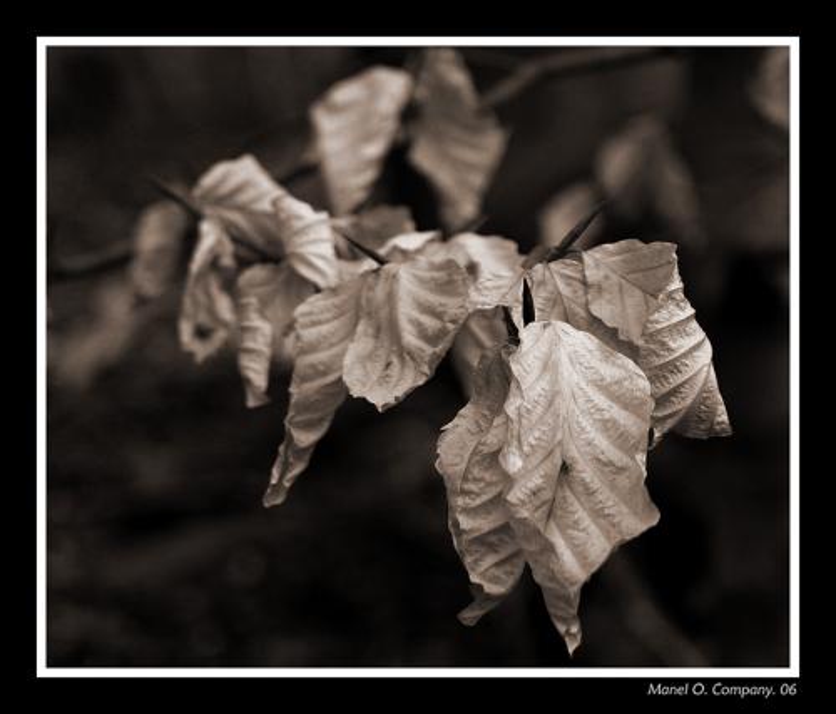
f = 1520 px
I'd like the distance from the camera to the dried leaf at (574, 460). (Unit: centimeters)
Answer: 34.5 cm
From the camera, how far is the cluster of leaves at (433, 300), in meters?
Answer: 0.374 m
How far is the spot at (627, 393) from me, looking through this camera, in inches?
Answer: 13.7 in
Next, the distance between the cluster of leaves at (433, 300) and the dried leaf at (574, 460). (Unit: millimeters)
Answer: 57 mm
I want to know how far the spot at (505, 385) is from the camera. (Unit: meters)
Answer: 0.356 m
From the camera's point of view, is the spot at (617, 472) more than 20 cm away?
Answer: yes
